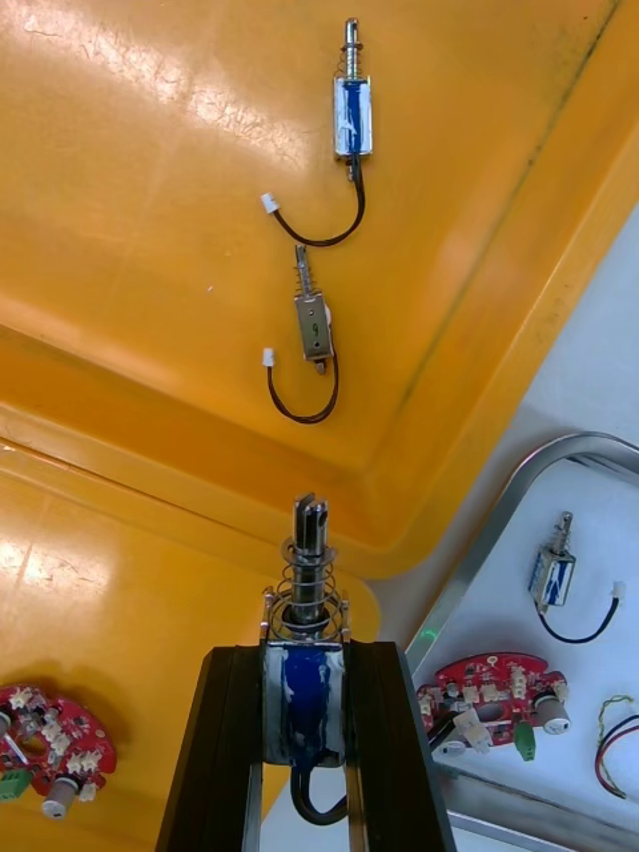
The width across the silver cylinder at (60, 794) works out to 14 mm.
The distance between the lens and the silver cylinder at (60, 794) is 313 mm.
